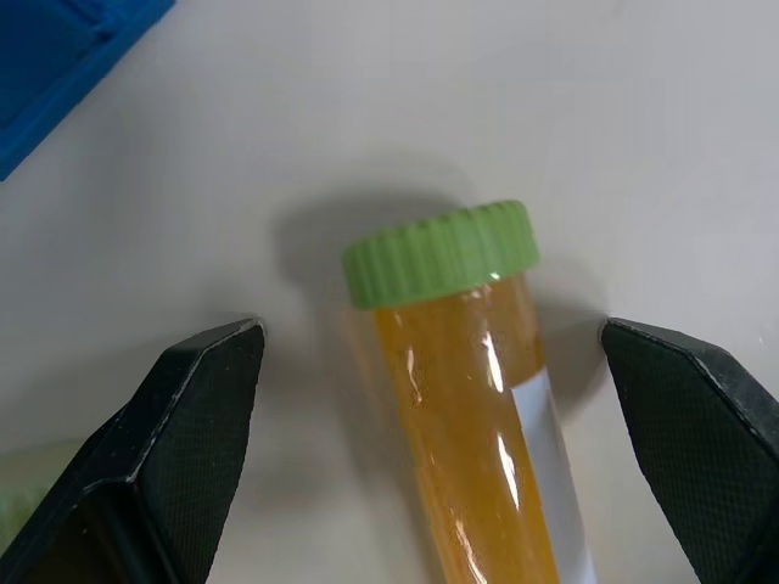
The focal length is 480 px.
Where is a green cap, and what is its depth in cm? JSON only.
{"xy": [441, 254], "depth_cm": 7.9}
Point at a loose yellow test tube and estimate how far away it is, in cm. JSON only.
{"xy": [469, 426], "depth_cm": 8.3}
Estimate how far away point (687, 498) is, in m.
0.07
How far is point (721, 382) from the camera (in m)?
0.07
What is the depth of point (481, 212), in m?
0.08
